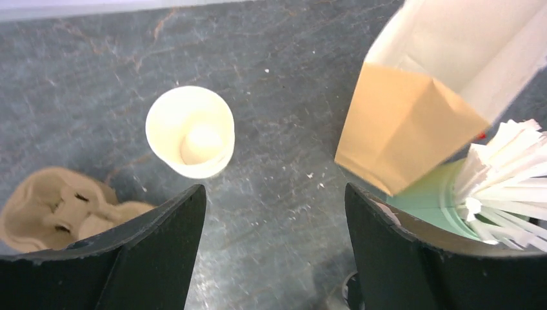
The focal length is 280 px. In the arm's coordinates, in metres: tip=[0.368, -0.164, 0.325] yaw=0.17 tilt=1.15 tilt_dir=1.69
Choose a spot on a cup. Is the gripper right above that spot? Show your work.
Cup: at (190, 134)
Going straight down, the gripper lands at: (255, 217)
Error right in the image ≈ -0.080 m
Error up in the image ≈ 0.089 m
Image right, in the arm's axes = (cos(yaw), sin(yaw)) = (cos(0.17), sin(0.17)) = (0.986, 0.169)
Image up, in the arm's axes = (-sin(yaw), cos(yaw)) = (-0.169, 0.986)
Move = error right · image right + error up · image up = -0.080 · (0.986, 0.169) + 0.089 · (-0.169, 0.986) = (-0.094, 0.074) m
Goal = tip + move = (0.368, -0.164) + (-0.094, 0.074) = (0.274, -0.090) m
Length of the move = √((-0.094)² + 0.074²) = 0.120 m
Lined up (within 0.02 m)? 0.120 ≥ 0.02, so no
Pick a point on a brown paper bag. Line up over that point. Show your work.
Brown paper bag: at (411, 119)
Going straight down, the gripper lands at: (255, 217)
Error right in the image ≈ 0.148 m
Error up in the image ≈ 0.085 m
Image right, in the arm's axes = (cos(yaw), sin(yaw)) = (cos(0.17), sin(0.17)) = (0.986, 0.169)
Image up, in the arm's axes = (-sin(yaw), cos(yaw)) = (-0.169, 0.986)
Move = error right · image right + error up · image up = 0.148 · (0.986, 0.169) + 0.085 · (-0.169, 0.986) = (0.132, 0.109) m
Goal = tip + move = (0.368, -0.164) + (0.132, 0.109) = (0.500, -0.055) m
Length of the move = √(0.132² + 0.109²) = 0.171 m
Lined up to begin with (within 0.02 m)? 0.171 ≥ 0.02, so no
